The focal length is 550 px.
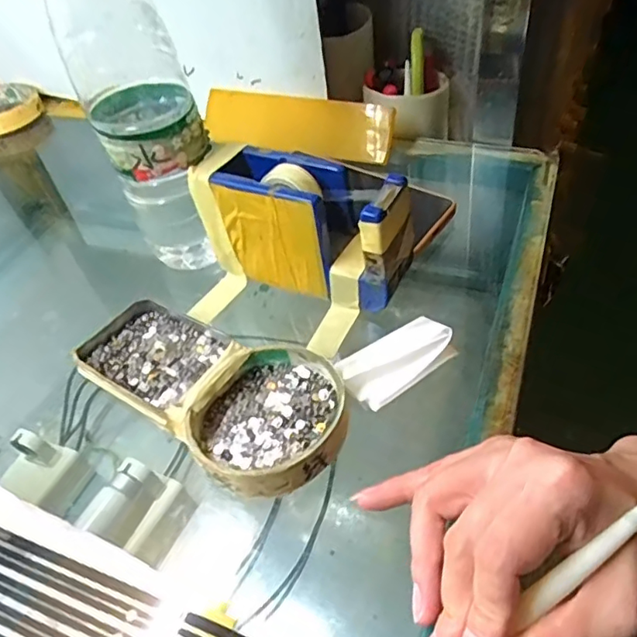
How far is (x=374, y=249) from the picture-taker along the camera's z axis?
12.37 inches

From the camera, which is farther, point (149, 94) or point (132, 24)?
point (149, 94)

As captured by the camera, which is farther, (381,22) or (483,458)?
(381,22)

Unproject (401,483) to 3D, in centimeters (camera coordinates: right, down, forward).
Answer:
(4.1, 7.9, 26.3)

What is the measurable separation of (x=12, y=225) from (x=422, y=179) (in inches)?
21.88

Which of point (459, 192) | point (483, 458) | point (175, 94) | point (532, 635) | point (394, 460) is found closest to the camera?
point (532, 635)

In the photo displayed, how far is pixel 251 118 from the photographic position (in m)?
0.544

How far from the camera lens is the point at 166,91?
37.2 cm

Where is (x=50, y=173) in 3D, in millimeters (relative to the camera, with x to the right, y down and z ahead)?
(-353, -195, 776)

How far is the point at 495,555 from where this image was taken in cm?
20.0

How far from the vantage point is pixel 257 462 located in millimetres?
293

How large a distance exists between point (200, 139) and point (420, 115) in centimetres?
23.2

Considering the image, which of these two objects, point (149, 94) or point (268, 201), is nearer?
point (268, 201)

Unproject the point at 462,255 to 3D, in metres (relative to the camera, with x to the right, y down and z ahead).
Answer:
(0.162, -0.070, 0.595)

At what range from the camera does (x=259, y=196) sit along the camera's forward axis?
33.1 cm

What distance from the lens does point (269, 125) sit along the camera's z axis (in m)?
0.543

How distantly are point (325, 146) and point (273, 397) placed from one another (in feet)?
0.991

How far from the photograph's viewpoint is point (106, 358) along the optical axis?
355 mm

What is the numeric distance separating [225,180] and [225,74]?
0.792 ft

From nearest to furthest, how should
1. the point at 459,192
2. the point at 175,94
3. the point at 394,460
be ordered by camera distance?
the point at 175,94, the point at 394,460, the point at 459,192

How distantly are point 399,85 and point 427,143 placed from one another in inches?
2.37

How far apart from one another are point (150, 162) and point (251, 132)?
23.4 cm

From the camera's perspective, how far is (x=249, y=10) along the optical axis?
471 millimetres
